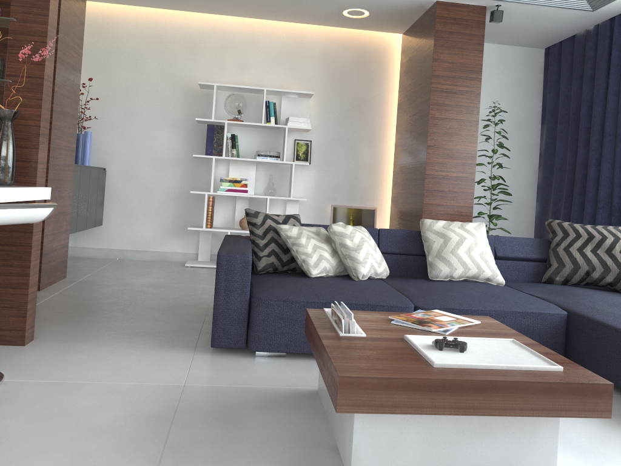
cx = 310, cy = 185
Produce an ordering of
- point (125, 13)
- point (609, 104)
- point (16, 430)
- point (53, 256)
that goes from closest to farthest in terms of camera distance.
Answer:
point (16, 430)
point (53, 256)
point (609, 104)
point (125, 13)

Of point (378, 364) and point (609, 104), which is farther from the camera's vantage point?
point (609, 104)

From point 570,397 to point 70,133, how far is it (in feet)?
12.5

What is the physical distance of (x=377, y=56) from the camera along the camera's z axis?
19.0 ft

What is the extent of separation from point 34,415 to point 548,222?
3.35m

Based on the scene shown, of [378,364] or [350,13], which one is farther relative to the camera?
[350,13]

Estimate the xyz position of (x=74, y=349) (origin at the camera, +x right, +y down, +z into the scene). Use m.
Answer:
(-1.12, 0.78, 2.56)

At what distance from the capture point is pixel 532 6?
15.2 feet

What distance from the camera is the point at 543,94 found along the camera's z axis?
19.3ft

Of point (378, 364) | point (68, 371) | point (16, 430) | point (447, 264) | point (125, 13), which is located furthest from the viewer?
point (125, 13)

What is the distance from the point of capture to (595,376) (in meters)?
1.59

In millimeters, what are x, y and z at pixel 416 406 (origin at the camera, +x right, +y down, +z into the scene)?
(291, 606, 1465)

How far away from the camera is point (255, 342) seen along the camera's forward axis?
8.51 ft

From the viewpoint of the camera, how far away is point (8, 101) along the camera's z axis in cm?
254

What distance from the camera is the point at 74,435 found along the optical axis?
5.62 ft

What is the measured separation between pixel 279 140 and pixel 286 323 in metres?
3.26

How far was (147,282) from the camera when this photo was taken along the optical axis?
4.33 m

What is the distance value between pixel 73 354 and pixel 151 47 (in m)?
3.78

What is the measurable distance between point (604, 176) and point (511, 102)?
1.44 metres

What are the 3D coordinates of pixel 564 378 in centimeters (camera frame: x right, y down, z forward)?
(73, 56, 155)

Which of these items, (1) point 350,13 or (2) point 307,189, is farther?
(2) point 307,189

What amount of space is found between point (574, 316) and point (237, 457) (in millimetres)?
1967

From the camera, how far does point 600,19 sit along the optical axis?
191 inches
